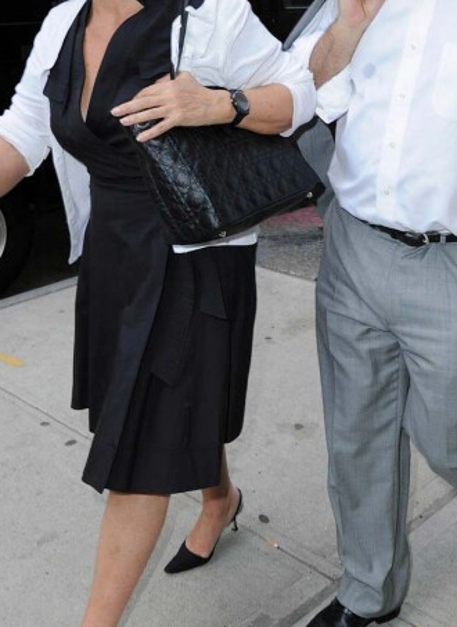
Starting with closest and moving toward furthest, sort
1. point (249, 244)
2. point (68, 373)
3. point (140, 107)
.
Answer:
point (140, 107) → point (249, 244) → point (68, 373)

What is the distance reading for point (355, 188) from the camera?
2300 millimetres

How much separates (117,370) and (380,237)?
0.68m

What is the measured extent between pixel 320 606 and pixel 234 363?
797mm

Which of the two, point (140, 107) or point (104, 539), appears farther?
point (104, 539)

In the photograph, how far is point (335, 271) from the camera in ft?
7.87

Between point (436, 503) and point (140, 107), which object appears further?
point (436, 503)

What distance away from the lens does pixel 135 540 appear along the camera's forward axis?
228 cm

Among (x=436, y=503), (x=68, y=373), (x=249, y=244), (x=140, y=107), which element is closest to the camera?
(x=140, y=107)

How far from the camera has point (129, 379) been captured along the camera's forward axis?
221 centimetres

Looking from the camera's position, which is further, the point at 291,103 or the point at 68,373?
the point at 68,373

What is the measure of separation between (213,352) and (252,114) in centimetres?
54

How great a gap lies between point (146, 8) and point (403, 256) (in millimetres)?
803

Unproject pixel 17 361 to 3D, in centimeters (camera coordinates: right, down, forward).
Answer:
(-90, 21, 426)

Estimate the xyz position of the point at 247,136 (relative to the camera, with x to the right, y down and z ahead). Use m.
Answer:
(0.04, -0.39, 2.16)

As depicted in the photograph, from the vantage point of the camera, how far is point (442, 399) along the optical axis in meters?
2.24

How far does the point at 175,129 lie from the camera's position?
2.02 meters

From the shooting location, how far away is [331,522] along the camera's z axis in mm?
3080

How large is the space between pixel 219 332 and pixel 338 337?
1.02 ft

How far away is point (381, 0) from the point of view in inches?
86.6

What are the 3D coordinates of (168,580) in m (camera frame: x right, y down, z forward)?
(-0.17, 0.75, 2.84)

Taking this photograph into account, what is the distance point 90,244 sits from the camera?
2338 millimetres

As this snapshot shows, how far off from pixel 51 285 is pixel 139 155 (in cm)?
327
